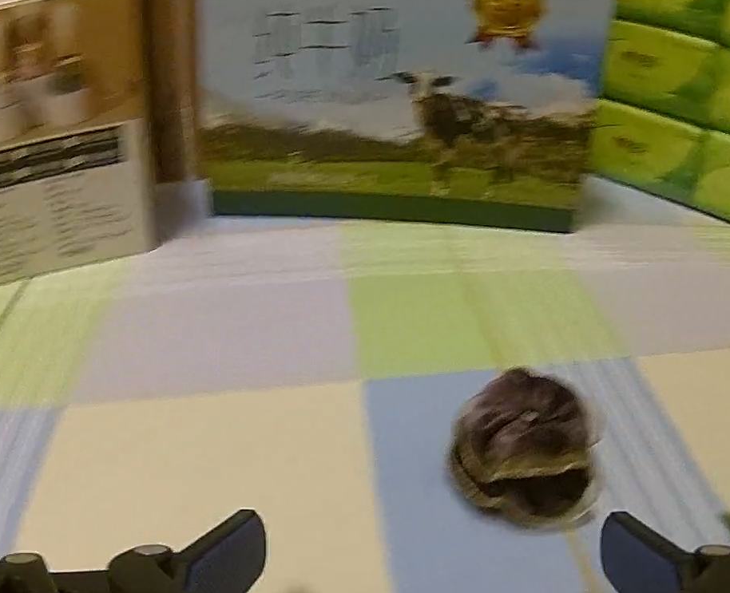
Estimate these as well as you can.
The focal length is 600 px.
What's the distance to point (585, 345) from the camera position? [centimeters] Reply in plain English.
The camera is 30.2 centimeters from point (585, 345).

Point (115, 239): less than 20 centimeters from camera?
Nope

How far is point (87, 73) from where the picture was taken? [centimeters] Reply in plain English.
30.8 centimeters or so.

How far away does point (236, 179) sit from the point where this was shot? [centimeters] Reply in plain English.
Looks like 41.2 centimeters.

